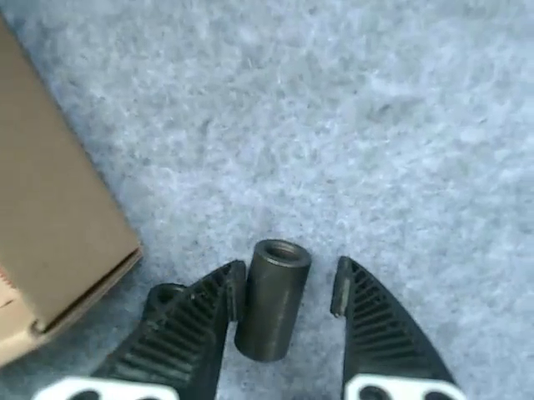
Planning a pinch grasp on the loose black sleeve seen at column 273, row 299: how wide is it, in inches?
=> I'd estimate 0.6in.
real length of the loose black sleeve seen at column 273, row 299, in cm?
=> Somewhere around 3.7cm.
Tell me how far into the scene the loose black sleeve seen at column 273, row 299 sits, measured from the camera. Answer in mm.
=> The camera is 108mm from the loose black sleeve seen at column 273, row 299.
